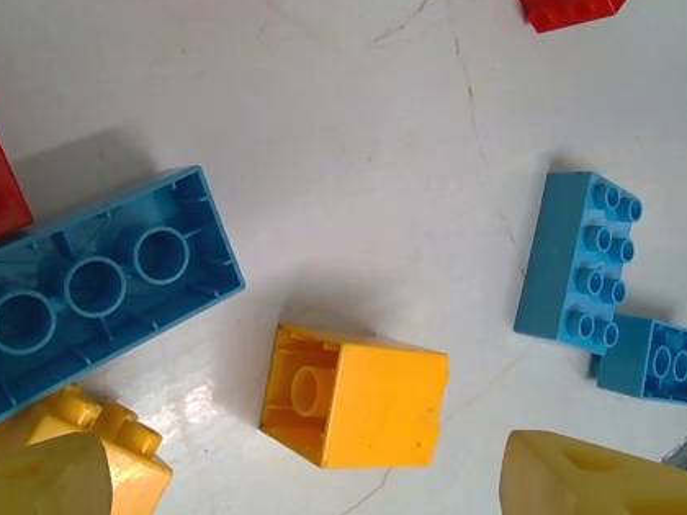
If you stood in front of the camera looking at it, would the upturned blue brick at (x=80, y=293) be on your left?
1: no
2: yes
1
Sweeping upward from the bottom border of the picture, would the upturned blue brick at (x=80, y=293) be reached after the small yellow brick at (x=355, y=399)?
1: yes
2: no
1
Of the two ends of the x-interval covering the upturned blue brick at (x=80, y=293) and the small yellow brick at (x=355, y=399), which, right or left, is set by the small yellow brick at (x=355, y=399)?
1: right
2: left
1
